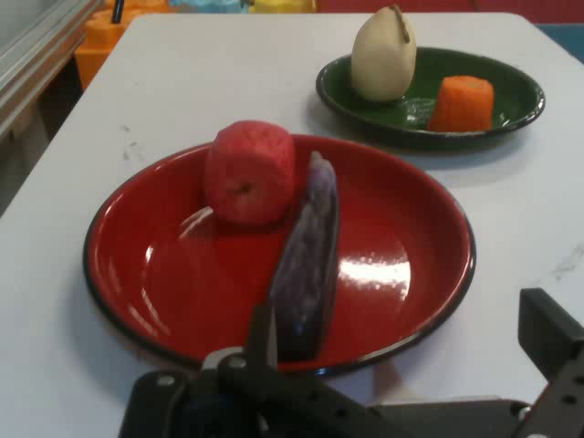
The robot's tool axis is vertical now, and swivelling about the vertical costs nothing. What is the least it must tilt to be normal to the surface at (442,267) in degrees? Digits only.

54

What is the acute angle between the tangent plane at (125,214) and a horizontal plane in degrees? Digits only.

59

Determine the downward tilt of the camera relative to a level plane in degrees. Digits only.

36

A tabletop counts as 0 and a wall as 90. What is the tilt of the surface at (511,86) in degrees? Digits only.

50

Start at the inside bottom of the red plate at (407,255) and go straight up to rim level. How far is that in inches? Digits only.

1.3

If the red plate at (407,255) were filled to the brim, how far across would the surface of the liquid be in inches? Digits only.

9.0

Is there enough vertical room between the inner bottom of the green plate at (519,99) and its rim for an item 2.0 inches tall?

No

